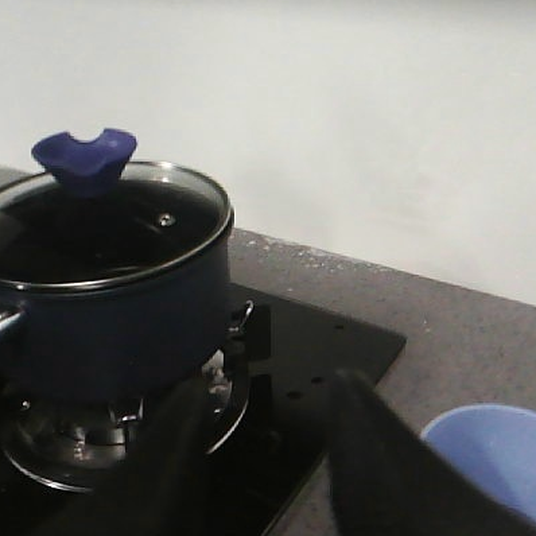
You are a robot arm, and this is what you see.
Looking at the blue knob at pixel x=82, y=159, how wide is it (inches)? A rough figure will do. Approximately 2 inches
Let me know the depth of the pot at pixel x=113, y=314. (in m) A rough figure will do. Approximately 0.35 metres
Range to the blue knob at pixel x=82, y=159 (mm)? Approximately 394 millimetres
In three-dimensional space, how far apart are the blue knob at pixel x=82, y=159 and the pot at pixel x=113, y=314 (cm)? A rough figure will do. Approximately 10 centimetres
